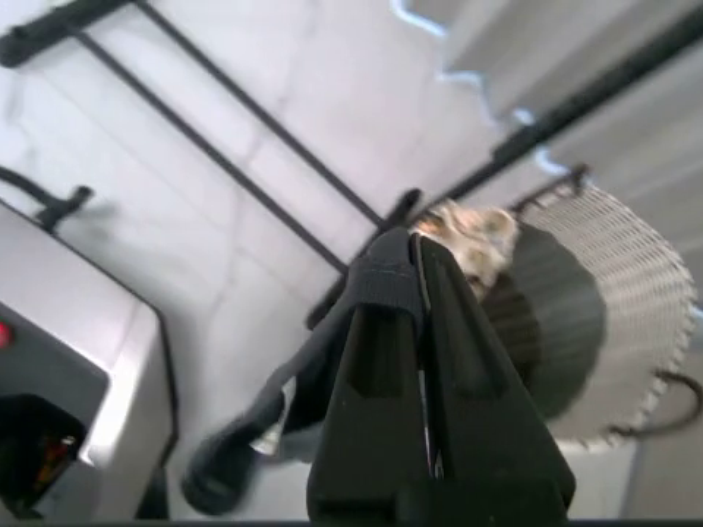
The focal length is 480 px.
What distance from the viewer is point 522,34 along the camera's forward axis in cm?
108.7

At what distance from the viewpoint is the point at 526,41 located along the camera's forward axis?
109.7 cm

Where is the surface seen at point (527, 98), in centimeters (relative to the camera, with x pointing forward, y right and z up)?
(118.7, 44.9, 41.9)

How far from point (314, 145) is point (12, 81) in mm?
555

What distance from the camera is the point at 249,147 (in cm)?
98.8

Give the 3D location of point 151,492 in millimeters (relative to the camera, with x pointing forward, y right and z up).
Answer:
(572, -240, -275)

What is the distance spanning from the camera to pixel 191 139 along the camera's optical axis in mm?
941

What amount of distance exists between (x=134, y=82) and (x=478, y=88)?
2.769 feet

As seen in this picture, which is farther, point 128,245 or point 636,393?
point 128,245

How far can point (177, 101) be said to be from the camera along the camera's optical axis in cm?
95.2

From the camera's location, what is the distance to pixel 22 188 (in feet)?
2.61

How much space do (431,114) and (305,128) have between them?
347 mm

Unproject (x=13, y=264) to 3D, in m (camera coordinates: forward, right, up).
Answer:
(0.555, -0.390, -0.001)

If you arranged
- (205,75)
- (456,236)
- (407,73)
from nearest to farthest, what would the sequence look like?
(456,236), (205,75), (407,73)

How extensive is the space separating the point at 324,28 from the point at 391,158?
1.165 ft

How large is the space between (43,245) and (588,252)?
32.15 inches

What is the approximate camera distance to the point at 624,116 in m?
1.08

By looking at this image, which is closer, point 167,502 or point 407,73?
point 167,502

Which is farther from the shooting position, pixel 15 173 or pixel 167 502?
pixel 15 173

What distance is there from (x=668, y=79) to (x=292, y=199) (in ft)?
2.72

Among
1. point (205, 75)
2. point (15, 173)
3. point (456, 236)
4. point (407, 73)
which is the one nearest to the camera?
point (456, 236)

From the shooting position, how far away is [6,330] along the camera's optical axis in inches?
21.32

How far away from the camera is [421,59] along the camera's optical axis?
48.39 inches
